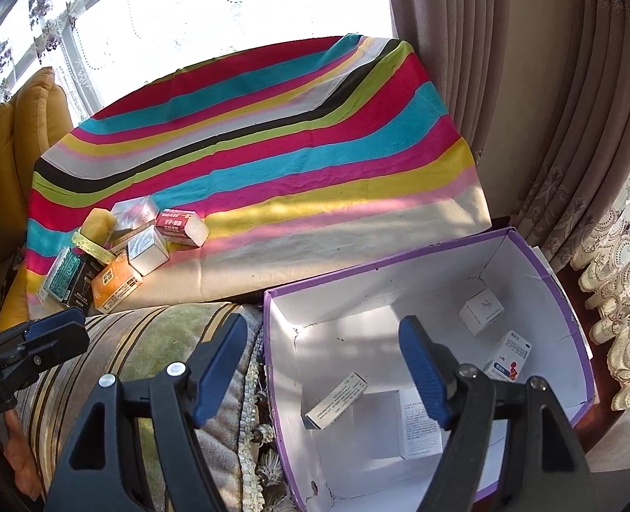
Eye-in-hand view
Of the purple-rimmed white bin near (430, 289) and the point at (389, 421), the one in front from the camera's view is the point at (389, 421).
Of the point at (349, 455) and the point at (222, 42), the camera is closer to the point at (349, 455).
The camera sees the point at (399, 255) at a depth of 0.256 m.
The photo places the point at (365, 213) at a depth of 0.294 m.
In this photo, of the point at (269, 238) and the point at (220, 345), the more distant one is the point at (269, 238).
The vector from the purple-rimmed white bin near (430, 289) to the point at (365, 213) has a length of 0.138 m.
